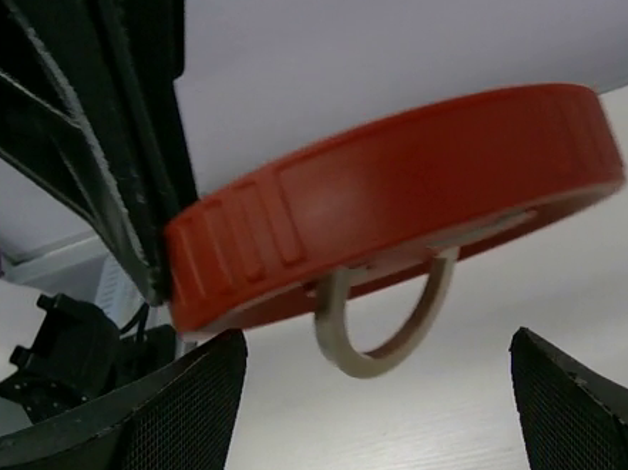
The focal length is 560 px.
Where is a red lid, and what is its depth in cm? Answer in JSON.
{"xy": [472, 171], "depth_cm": 9.0}
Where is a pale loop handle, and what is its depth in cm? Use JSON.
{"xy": [370, 363], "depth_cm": 14.7}
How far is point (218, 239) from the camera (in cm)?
9.5
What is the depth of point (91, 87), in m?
0.103
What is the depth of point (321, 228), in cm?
8.8
